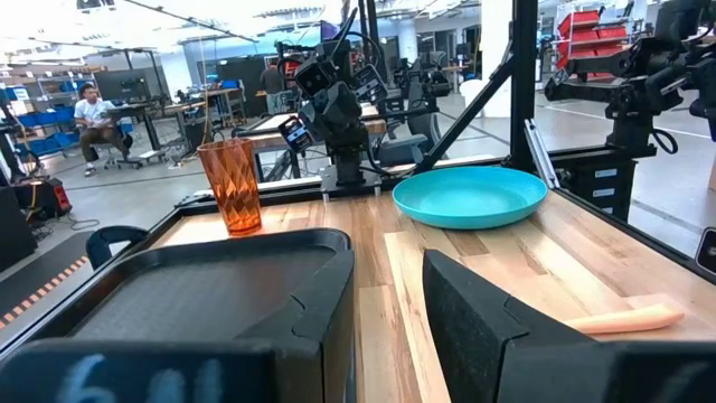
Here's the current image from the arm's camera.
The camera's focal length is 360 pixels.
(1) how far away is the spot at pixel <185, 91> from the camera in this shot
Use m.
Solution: 5.09 metres.
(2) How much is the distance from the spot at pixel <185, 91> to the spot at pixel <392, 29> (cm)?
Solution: 303 centimetres.
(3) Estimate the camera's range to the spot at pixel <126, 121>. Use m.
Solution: 5.38 metres.
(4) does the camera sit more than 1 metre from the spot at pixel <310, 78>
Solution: No.
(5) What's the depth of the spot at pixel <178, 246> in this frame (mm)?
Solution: 569 millimetres.
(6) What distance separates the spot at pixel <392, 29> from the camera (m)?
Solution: 4.99 metres.
